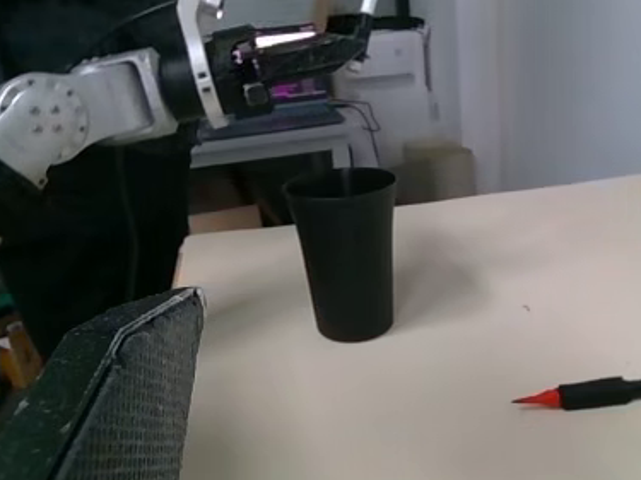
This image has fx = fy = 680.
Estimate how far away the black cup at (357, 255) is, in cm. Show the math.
Actual size ~ 6.6 cm
Edge pixels: (303, 255), (392, 255)
Size in the image = 392 - 303 = 89 px
Depth = focal length * actual size / size in the image = 680 * 6.6 / 89 = 50.4 cm
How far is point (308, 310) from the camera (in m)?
0.560
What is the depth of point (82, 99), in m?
0.434
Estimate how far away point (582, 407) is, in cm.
39.7
